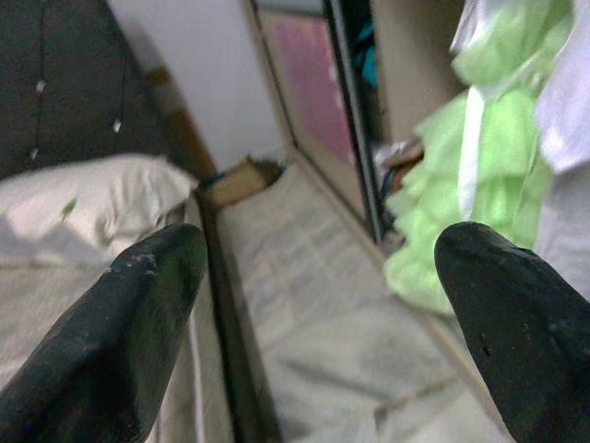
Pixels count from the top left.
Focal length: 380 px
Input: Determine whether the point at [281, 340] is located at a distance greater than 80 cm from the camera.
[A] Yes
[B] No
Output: [A]
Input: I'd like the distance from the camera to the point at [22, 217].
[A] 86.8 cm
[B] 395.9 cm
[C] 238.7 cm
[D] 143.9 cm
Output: [A]
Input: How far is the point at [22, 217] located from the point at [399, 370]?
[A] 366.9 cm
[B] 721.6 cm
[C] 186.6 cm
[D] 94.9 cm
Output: [D]
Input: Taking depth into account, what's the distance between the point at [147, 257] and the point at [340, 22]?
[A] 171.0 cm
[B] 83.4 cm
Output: [B]
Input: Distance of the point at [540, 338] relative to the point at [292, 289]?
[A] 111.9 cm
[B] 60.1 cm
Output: [A]
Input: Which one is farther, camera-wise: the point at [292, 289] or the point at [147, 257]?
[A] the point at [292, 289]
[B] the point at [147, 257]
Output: [A]
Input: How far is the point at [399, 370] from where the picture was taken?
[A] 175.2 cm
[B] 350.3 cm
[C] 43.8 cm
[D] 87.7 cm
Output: [D]
